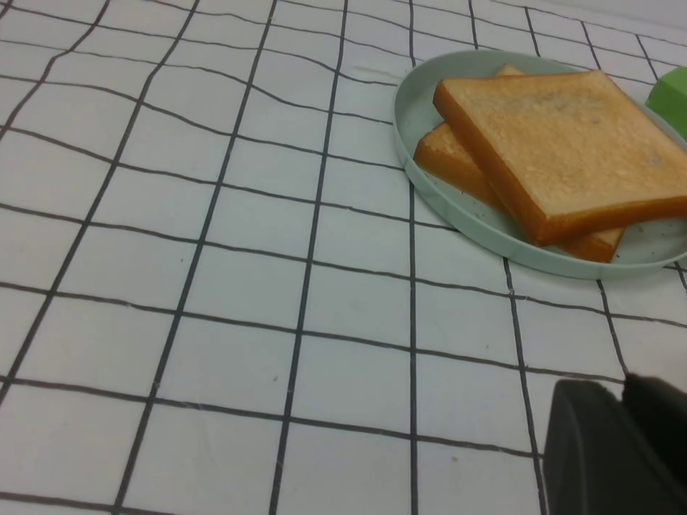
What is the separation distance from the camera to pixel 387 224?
30.9 centimetres

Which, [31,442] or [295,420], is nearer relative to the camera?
[31,442]

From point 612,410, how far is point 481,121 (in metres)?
0.24

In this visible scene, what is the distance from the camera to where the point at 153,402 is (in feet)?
0.73

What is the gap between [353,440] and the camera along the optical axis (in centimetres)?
22.9

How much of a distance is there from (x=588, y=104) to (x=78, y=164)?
0.866 ft

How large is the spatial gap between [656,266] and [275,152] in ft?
0.63

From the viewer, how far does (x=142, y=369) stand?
0.23m

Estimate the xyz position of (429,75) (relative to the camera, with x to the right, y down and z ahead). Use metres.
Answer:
(0.051, -0.108, 0.384)

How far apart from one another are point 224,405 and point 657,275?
227mm

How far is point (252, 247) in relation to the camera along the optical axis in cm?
28.1

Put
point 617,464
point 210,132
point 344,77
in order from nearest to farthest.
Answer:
1. point 617,464
2. point 210,132
3. point 344,77

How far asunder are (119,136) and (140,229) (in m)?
0.06

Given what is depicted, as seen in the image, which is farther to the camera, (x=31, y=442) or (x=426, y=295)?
(x=426, y=295)

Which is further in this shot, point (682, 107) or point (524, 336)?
point (682, 107)

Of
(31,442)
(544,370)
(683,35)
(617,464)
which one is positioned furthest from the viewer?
(683,35)

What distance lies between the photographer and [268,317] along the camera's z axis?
258mm

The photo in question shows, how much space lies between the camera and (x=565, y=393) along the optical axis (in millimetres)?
107

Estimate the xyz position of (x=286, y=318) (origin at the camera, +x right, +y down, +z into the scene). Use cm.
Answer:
(-2.3, 2.5, 25.9)

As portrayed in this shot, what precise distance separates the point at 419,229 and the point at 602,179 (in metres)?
0.09

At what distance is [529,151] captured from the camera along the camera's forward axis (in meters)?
0.32

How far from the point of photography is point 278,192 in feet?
1.01

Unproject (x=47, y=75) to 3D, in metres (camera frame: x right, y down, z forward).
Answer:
(-0.148, -0.091, 0.330)
